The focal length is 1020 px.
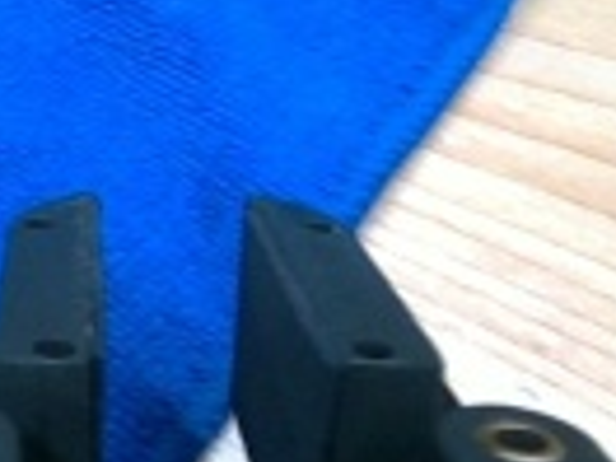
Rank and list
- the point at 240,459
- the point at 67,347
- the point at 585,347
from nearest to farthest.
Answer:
the point at 67,347 < the point at 240,459 < the point at 585,347

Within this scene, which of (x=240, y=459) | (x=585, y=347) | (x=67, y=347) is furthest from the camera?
(x=585, y=347)

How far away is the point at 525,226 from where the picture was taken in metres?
0.153

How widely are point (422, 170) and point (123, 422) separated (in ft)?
0.220

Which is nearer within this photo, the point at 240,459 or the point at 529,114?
the point at 240,459

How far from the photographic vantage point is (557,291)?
0.485 feet

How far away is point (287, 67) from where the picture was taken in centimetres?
15.2

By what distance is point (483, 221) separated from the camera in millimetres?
152

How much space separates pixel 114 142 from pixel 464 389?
56 millimetres

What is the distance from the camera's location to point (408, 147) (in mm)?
156

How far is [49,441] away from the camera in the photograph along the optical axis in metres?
0.072

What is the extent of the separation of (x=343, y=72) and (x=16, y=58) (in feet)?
0.164

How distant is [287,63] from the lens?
15.3 cm

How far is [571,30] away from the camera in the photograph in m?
0.178

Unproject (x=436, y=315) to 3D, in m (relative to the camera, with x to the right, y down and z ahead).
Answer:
(0.016, 0.011, 0.143)

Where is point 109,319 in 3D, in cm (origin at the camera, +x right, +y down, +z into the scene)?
(-2.3, 1.0, 11.5)

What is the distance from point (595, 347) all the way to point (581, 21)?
6.1 centimetres

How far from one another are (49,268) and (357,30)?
0.095 metres

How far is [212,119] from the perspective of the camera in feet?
0.459

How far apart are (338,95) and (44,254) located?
76mm

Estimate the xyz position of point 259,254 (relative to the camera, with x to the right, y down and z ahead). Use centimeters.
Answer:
(-0.5, 0.2, 9.2)

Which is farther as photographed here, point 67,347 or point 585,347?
point 585,347
